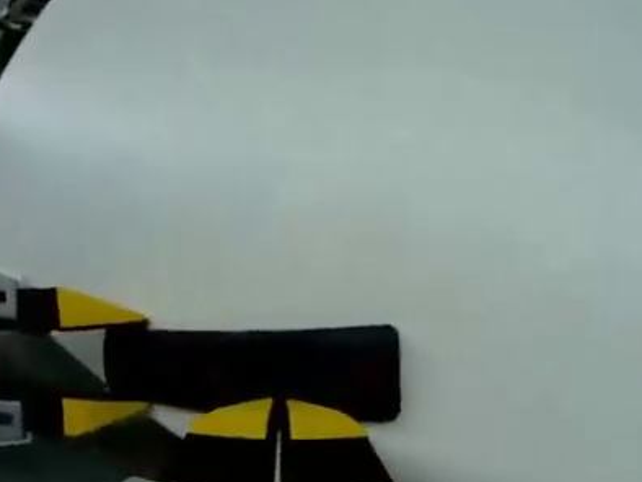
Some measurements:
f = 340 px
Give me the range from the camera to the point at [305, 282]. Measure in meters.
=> About 0.147m.
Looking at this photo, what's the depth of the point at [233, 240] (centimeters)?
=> 16.2cm or so.
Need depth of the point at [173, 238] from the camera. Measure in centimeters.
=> Roughly 17.4cm.
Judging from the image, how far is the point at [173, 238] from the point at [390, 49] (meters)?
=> roughly 0.156m
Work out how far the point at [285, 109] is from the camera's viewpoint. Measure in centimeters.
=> It's 17.1cm away.
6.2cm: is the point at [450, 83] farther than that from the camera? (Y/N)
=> Y
